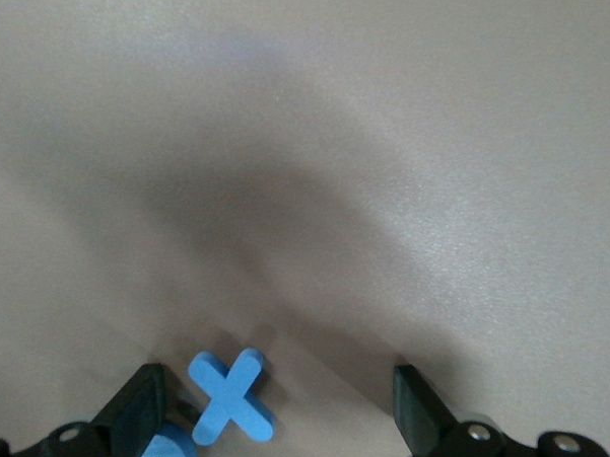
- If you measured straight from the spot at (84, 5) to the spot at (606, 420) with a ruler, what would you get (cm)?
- 22.9 centimetres
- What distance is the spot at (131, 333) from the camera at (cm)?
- 14.0 centimetres
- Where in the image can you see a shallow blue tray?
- This photo doesn't show any shallow blue tray.
